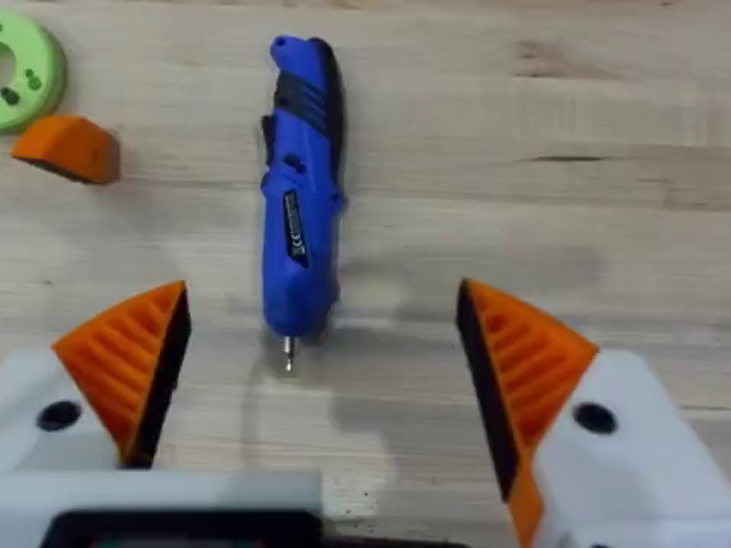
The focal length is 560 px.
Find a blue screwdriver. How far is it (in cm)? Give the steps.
Position in the image: (303, 122)
Edges: (303, 40), (303, 335)
Size in pixels = 335 - 40 = 295 px
Physical size ≈ 19.7 cm
Distance from the camera = focal length × physical size / size in pixels = 560 × 19.7 / 295 = 37.4 cm
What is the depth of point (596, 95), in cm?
39.8
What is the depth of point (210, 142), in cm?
40.8
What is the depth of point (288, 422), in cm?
40.1
